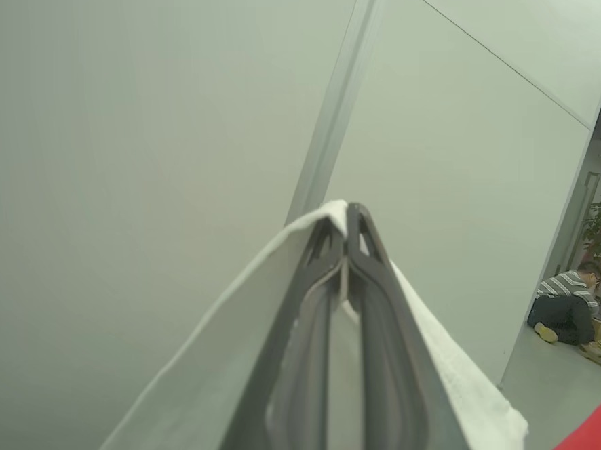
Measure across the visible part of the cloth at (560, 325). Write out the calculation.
Real size ≈ 33.7 cm
Endpoints: (559, 296), (561, 341)
Size in the image = √((561 - 559)² + (341 - 296)²) = 45 px
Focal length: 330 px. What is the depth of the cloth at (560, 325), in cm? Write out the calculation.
Depth = focal length × real size / size in the image = 330 × 33.7 / 45 = 247.1 cm
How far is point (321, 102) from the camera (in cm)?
57.3
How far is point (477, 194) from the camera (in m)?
0.811
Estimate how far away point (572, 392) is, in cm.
181.5
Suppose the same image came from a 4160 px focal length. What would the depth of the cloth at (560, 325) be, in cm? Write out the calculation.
Depth = focal length × real size / size in the image = 4160 × 33.7 / 45 = 3115.4 cm
